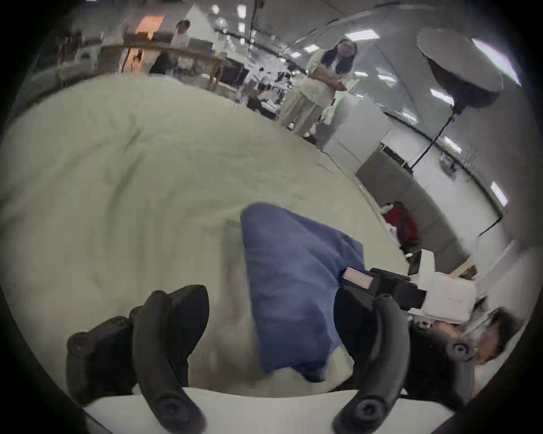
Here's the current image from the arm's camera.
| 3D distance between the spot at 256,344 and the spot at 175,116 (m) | 0.477 |
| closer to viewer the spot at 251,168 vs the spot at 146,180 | spot at 146,180 |
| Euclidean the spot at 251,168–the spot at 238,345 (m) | 0.299 |
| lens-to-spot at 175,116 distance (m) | 0.308 |
